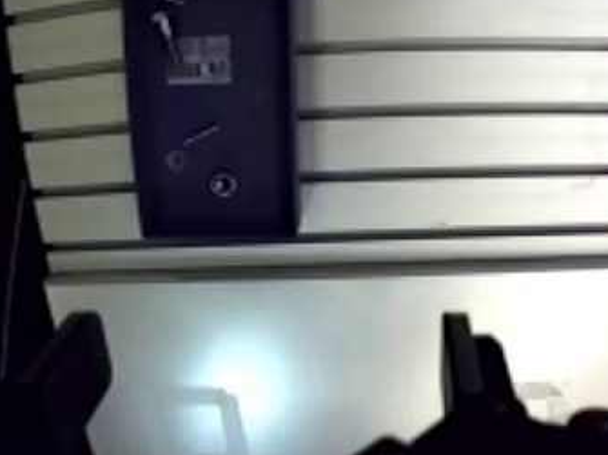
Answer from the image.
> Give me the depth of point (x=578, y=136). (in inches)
around 19.8 inches
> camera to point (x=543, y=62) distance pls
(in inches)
around 19.1 inches
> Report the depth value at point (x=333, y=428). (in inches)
around 23.9 inches
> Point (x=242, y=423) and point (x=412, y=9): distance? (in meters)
around 0.386 meters
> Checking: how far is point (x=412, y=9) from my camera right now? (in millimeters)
around 485 millimeters
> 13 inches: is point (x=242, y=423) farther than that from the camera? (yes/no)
yes
